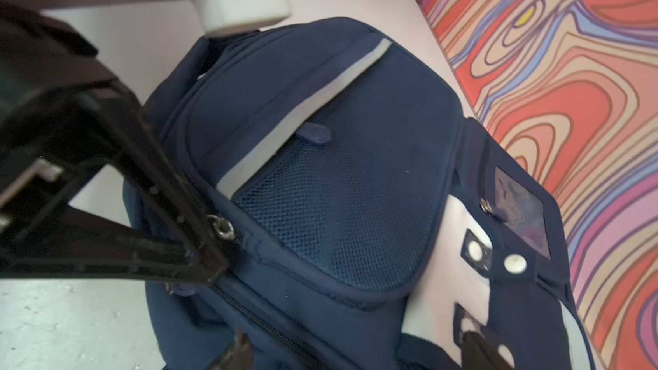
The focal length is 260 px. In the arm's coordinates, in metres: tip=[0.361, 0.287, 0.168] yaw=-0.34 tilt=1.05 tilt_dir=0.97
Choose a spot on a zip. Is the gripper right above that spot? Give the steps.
Zip: at (274, 333)
Where the gripper would land: (325, 352)
Error right in the image ≈ -0.026 m
Error up in the image ≈ 0.007 m
Image right, in the arm's axes = (cos(yaw), sin(yaw)) = (cos(-0.34), sin(-0.34)) = (0.943, -0.333)
Image up, in the arm's axes = (-sin(yaw), cos(yaw)) = (0.333, 0.943)
Move = error right · image right + error up · image up = -0.026 · (0.943, -0.333) + 0.007 · (0.333, 0.943) = (-0.022, 0.015) m
Goal = tip + move = (0.361, 0.287) + (-0.022, 0.015) = (0.339, 0.302) m
Length of the move = √((-0.022)² + 0.015²) = 0.027 m
Lined up (within 0.02 m)? 0.027 ≥ 0.02, so no
